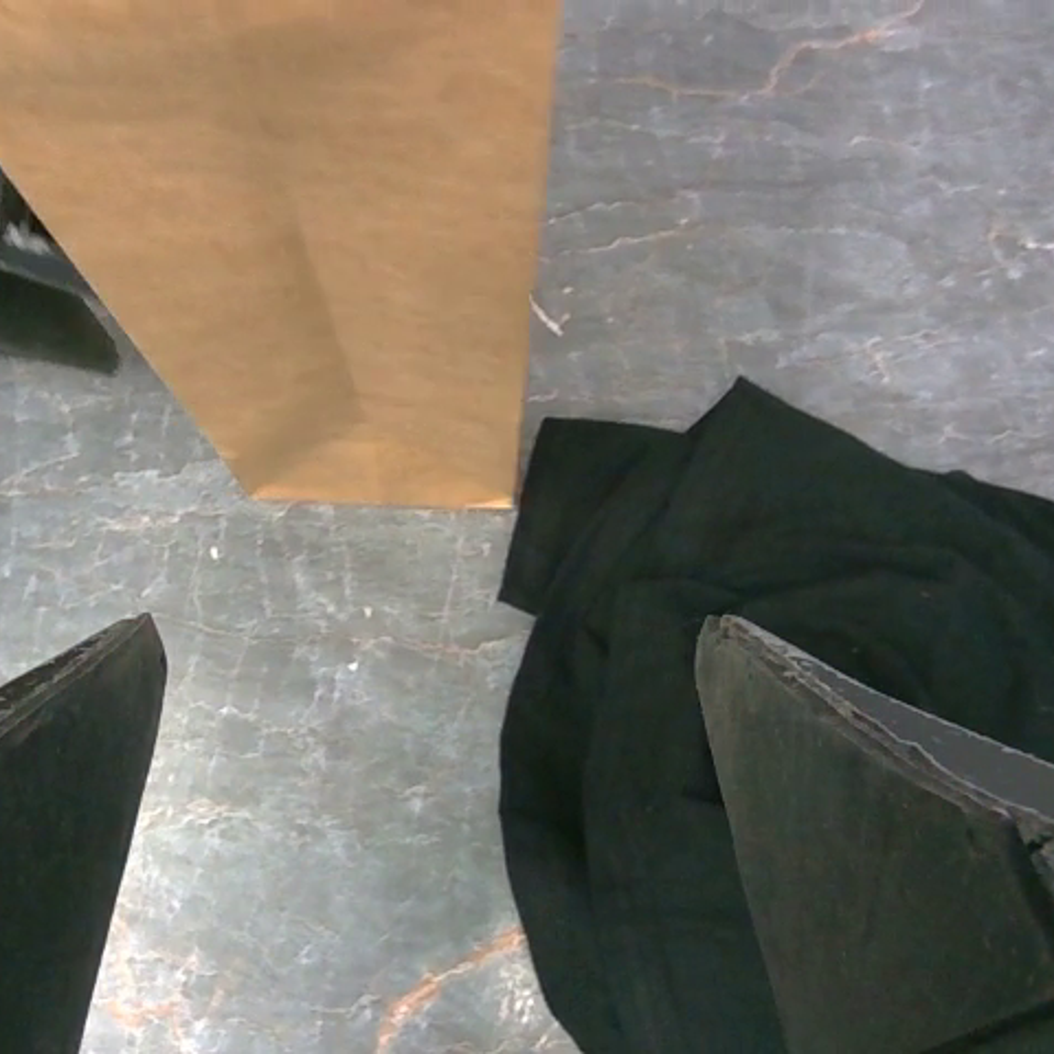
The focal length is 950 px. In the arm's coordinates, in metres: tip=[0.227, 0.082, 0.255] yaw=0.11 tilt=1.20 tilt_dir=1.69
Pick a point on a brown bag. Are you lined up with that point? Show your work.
Brown bag: pixel (268, 154)
Where the gripper would land if lowered vertically: (450, 759)
Error right in the image ≈ -0.035 m
Error up in the image ≈ 0.109 m
Image right, in the arm's axes = (cos(yaw), sin(yaw)) = (cos(0.11), sin(0.11)) = (0.994, 0.110)
Image up, in the arm's axes = (-sin(yaw), cos(yaw)) = (-0.110, 0.994)
Move = error right × image right + error up × image up = -0.035 × (0.994, 0.110) + 0.109 × (-0.110, 0.994) = (-0.047, 0.104) m
New position = tip + move = (0.227, 0.082) + (-0.047, 0.104) = (0.180, 0.186) m
Distance to move = √((-0.047)² + 0.104²) = 0.114 m
Lined up (within 0.02 m)? 0.114 ≥ 0.02, so no
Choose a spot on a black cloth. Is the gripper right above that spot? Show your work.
Black cloth: pixel (1046, 620)
Where the gripper would land if lowered vertically: (450, 759)
Error right in the image ≈ 0.206 m
Error up in the image ≈ 0.041 m
Image right, in the arm's axes = (cos(yaw), sin(yaw)) = (cos(0.11), sin(0.11)) = (0.994, 0.110)
Image up, in the arm's axes = (-sin(yaw), cos(yaw)) = (-0.110, 0.994)
Move = error right × image right + error up × image up = 0.206 × (0.994, 0.110) + 0.041 × (-0.110, 0.994) = (0.200, 0.063) m
New position = tip + move = (0.227, 0.082) + (0.200, 0.063) = (0.427, 0.145) m
Distance to move = √(0.200² + 0.063²) = 0.210 m
Lined up (within 0.02 m)? 0.210 ≥ 0.02, so no
